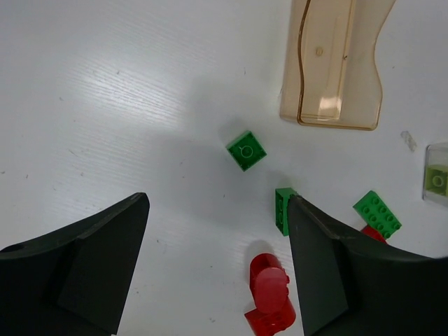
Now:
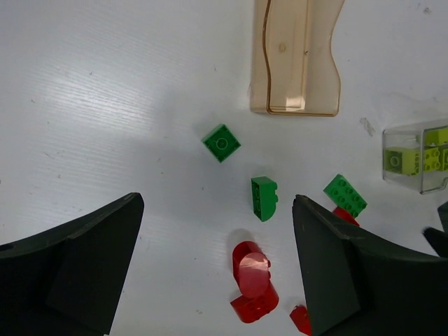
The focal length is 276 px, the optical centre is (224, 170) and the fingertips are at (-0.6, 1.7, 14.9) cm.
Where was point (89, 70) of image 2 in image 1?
[116, 69]
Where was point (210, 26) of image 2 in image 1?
[243, 26]
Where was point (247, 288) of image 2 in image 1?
[263, 302]
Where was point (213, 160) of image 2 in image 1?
[236, 168]
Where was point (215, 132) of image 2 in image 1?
[240, 139]
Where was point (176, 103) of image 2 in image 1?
[202, 106]
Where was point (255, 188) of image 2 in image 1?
[279, 200]
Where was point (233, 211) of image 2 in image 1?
[254, 221]
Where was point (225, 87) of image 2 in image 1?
[254, 92]
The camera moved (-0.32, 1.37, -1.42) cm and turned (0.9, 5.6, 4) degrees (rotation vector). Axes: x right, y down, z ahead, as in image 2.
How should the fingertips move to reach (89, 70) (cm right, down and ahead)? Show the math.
Same point in image 1: (116, 69)
Lens distortion: small, but the shift is too small to rely on once the turn is undone
Depth by eye ~ 28.4 cm
Right of the camera ~ -14.0 cm
Down from the camera ~ -10.4 cm
Offset = (right, down, depth) - fingertips = (-14.0, -10.4, 28.4) - (-0.6, 1.7, 14.9) = (-13.4, -12.1, 13.5) cm
Is that point where the fingertips would close? no
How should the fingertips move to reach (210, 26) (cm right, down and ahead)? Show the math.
Same point in image 1: (243, 26)
Lens distortion: small
Without the rotation = (243, 26) rotated by (-0.9, -5.6, -4) degrees = (206, 31)
Parallax in y = 31 - 26 = 5 px, too small to triangulate
Depth by eye ~ 30.2 cm
Right of the camera ~ -1.5 cm
Down from the camera ~ -16.0 cm
Offset = (right, down, depth) - fingertips = (-1.5, -16.0, 30.2) - (-0.6, 1.7, 14.9) = (-0.9, -17.7, 15.3) cm
Is that point where the fingertips would close? no
